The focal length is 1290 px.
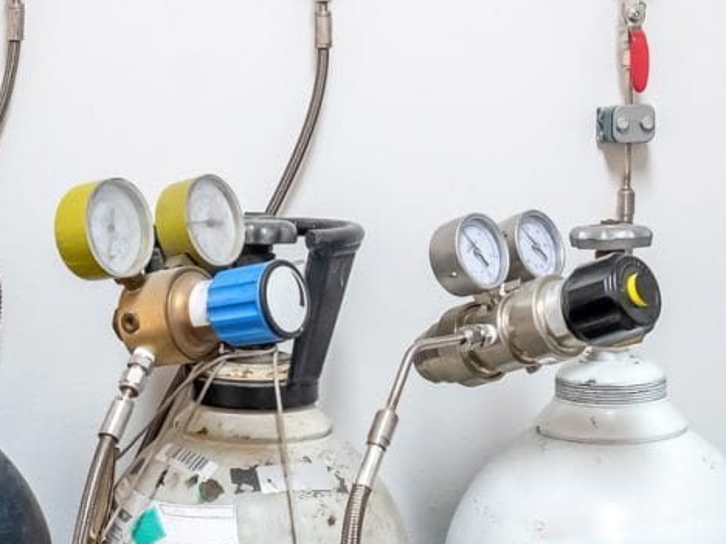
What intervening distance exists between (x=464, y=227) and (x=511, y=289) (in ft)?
0.27

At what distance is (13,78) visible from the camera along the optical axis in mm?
1275

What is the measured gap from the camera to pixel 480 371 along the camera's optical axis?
110 cm

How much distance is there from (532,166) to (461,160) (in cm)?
7

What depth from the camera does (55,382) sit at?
133 cm

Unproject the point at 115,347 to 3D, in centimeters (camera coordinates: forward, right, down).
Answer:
(133, -26, 8)

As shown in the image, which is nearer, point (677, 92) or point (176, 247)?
point (176, 247)

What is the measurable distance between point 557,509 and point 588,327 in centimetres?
17

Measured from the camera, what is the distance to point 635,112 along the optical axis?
1.33 metres

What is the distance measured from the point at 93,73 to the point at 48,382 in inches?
12.7

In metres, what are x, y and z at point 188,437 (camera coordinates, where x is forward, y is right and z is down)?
(1.07, -0.14, 0.14)

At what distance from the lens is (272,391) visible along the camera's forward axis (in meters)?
1.07

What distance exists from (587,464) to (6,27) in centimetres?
70

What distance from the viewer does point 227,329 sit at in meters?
0.96

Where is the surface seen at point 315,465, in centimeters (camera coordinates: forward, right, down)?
(106, -4, 16)

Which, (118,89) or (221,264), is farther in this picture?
(118,89)

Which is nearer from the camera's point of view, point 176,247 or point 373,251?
point 176,247

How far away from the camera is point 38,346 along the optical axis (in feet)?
4.34

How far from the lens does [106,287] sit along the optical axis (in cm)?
131

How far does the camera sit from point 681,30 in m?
1.36

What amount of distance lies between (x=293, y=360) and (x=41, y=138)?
0.41 meters
